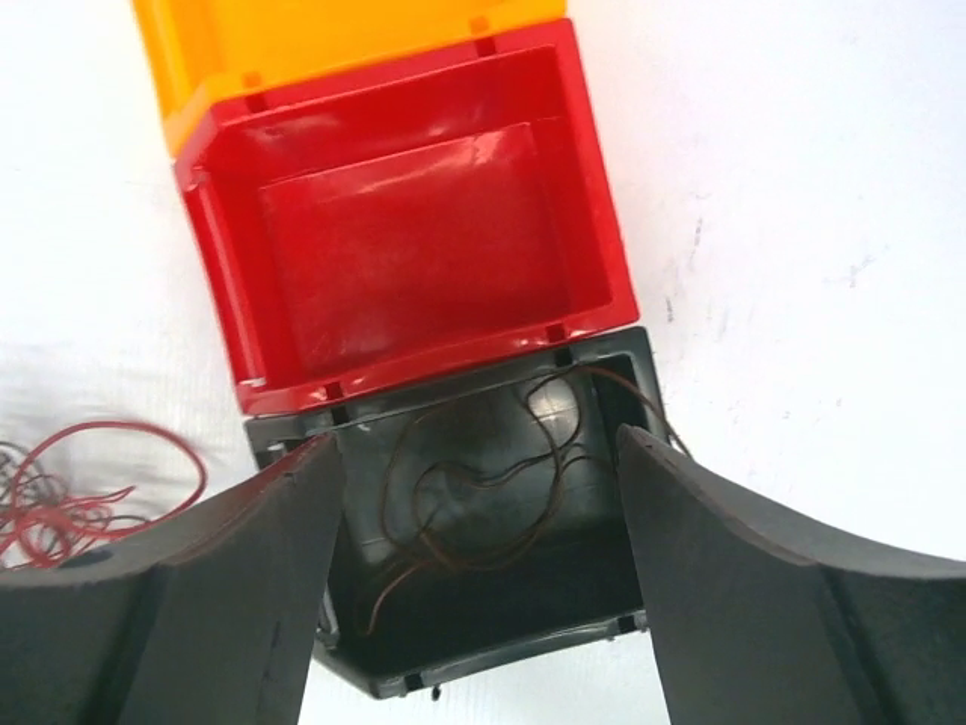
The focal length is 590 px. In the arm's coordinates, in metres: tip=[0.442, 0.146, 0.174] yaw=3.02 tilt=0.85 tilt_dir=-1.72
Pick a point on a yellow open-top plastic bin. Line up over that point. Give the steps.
Yellow open-top plastic bin: at (216, 52)
Where the gripper would land: (473, 395)
Offset right in the picture ~ -0.126 m
Offset up in the picture ~ 0.169 m
Picture right, in the arm's axes = (cos(yaw), sin(yaw)) = (cos(3.02), sin(3.02)) = (-0.993, 0.121)
Picture up, in the arm's axes = (-sin(yaw), cos(yaw)) = (-0.121, -0.993)
Move = offset right * picture right + offset up * picture up = -0.126 * (-0.993, 0.121) + 0.169 * (-0.121, -0.993) = (0.105, -0.183) m
New position = tip + move = (0.442, 0.146) + (0.105, -0.183) = (0.547, -0.037) m
Distance to move = sqrt(0.105**2 + (-0.183)**2) = 0.211 m
Lined up to begin with (within 0.02 m)? 0.211 >= 0.02, so no
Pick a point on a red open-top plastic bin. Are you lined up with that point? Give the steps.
Red open-top plastic bin: at (403, 219)
Where the gripper would land: (473, 395)
Offset right in the picture ~ -0.036 m
Offset up in the picture ~ 0.089 m
Picture right, in the arm's axes = (cos(yaw), sin(yaw)) = (cos(3.02), sin(3.02)) = (-0.993, 0.121)
Picture up, in the arm's axes = (-sin(yaw), cos(yaw)) = (-0.121, -0.993)
Move = offset right * picture right + offset up * picture up = -0.036 * (-0.993, 0.121) + 0.089 * (-0.121, -0.993) = (0.025, -0.093) m
New position = tip + move = (0.442, 0.146) + (0.025, -0.093) = (0.467, 0.053) m
Distance to move = sqrt(0.025**2 + (-0.093)**2) = 0.096 m
Lined up (within 0.02 m)? 0.096 >= 0.02, so no
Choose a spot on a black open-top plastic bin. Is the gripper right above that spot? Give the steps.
Black open-top plastic bin: at (450, 626)
Where the gripper would land: (473, 395)
Offset right in the picture ~ -0.011 m
Offset up in the picture ~ -0.098 m
Picture right, in the arm's axes = (cos(yaw), sin(yaw)) = (cos(3.02), sin(3.02)) = (-0.993, 0.121)
Picture up, in the arm's axes = (-sin(yaw), cos(yaw)) = (-0.121, -0.993)
Move = offset right * picture right + offset up * picture up = -0.011 * (-0.993, 0.121) + (-0.098) * (-0.121, -0.993) = (0.023, 0.096) m
New position = tip + move = (0.442, 0.146) + (0.023, 0.096) = (0.465, 0.242) m
Distance to move = sqrt(0.023**2 + 0.096**2) = 0.099 m
Lined up (within 0.02 m)? 0.099 >= 0.02, so no
